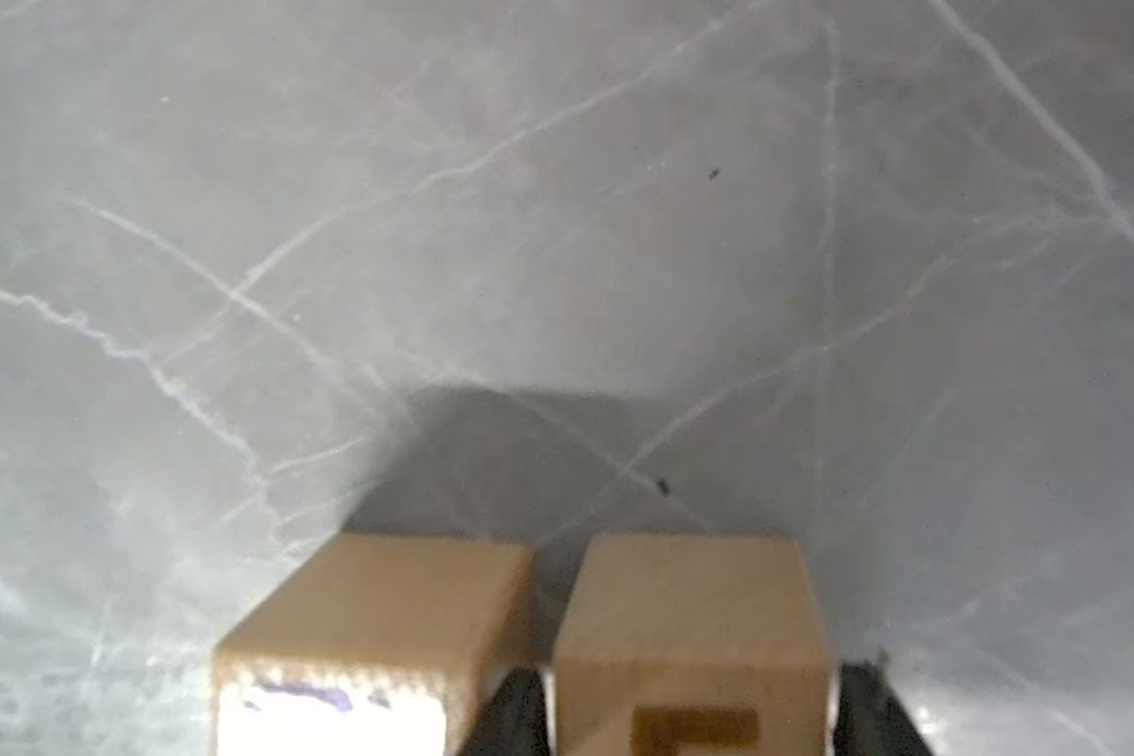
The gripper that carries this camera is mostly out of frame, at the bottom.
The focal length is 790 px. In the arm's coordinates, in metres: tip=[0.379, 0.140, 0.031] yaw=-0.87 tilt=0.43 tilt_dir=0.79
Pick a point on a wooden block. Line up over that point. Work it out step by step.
Wooden block: pixel (690, 651)
Spot straight below the gripper: (673, 713)
Gap right in the picture ≈ 0.002 m
Gap up in the picture ≈ 0.012 m
Picture right, in the arm's axes = (cos(yaw), sin(yaw)) = (cos(-0.87), sin(-0.87)) = (0.645, -0.764)
Picture up, in the arm's axes = (-sin(yaw), cos(yaw)) = (0.764, 0.645)
Move = gap right × picture right + gap up × picture up = 0.002 × (0.645, -0.764) + 0.012 × (0.764, 0.645) = (0.010, 0.006) m
Target = tip + move = (0.379, 0.140) + (0.010, 0.006) = (0.389, 0.146) m
Distance to move = √(0.010² + 0.006²) = 0.012 m
Already lined up (within 0.02 m)? 0.012 < 0.02, so yes
